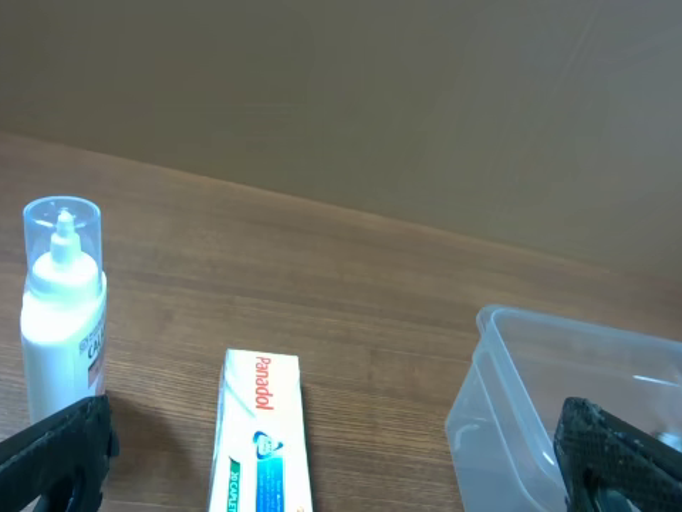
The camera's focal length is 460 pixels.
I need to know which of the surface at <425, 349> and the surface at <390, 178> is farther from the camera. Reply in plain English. Looking at the surface at <425, 349> and the surface at <390, 178>, the one further back is the surface at <390, 178>.
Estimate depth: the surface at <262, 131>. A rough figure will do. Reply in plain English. The depth at the surface at <262, 131> is 57 cm.
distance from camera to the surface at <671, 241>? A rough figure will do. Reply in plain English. In camera coordinates, the surface at <671, 241> has a depth of 66 cm.
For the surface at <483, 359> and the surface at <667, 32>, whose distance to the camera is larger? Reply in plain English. Of the surface at <483, 359> and the surface at <667, 32>, the more remote from the camera is the surface at <667, 32>.
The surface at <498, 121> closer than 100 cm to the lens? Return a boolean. true
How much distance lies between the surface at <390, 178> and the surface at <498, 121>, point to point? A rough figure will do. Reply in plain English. The distance separating the surface at <390, 178> and the surface at <498, 121> is roughly 15 cm.
